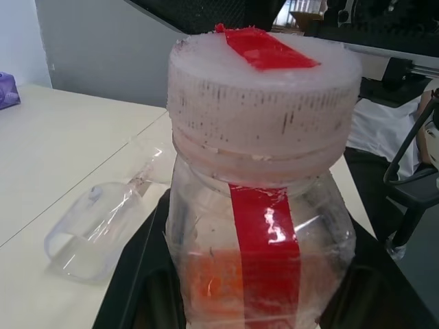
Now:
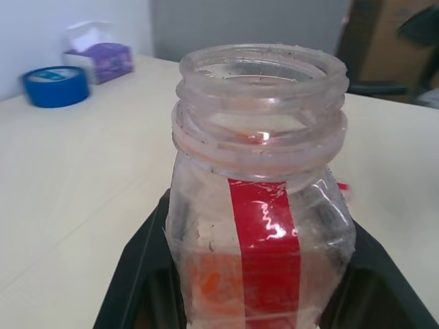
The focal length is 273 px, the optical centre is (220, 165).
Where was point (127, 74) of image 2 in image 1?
[13, 106]
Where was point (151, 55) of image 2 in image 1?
[48, 85]
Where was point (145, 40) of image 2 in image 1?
[36, 68]
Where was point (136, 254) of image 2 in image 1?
on the gripper
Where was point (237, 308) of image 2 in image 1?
moved
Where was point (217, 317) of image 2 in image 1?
moved
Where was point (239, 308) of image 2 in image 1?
moved
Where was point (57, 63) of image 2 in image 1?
out of view
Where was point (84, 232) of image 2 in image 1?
out of view
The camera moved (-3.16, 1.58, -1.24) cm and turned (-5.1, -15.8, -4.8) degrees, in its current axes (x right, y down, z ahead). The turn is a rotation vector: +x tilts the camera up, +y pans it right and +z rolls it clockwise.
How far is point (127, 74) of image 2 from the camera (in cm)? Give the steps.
Same point in image 1: (13, 106)
Lens distortion: too large to triangulate
Depth ≈ 66.1 cm
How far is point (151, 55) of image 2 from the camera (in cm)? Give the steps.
Same point in image 1: (48, 85)
Lens distortion: small
With the camera's turn undone = (48, 85) rotated by (5.1, 15.8, 4.8) degrees = (143, 59)
Disparity in x = 143 − 151 = -8 px, too small to triangulate
Depth ≈ 84.7 cm
